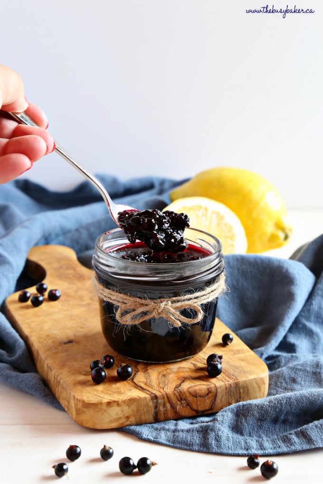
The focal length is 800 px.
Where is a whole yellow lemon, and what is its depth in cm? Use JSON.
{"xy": [244, 203], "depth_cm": 71.1}
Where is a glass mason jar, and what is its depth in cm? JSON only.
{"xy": [154, 292], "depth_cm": 48.5}
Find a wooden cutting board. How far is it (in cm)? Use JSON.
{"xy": [85, 342], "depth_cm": 53.7}
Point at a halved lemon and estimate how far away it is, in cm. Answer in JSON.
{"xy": [213, 220], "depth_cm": 66.9}
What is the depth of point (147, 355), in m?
0.506
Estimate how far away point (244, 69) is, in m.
0.839
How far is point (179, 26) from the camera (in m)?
0.814
